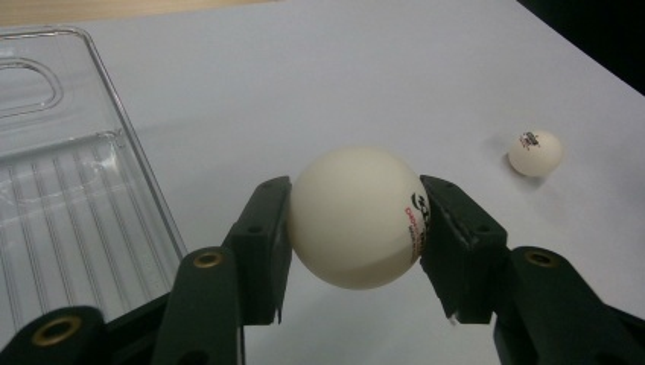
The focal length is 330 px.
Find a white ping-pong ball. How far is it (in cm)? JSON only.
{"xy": [536, 152], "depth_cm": 26.7}
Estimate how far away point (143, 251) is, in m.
0.181
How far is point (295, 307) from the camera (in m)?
0.186
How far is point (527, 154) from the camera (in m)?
0.270
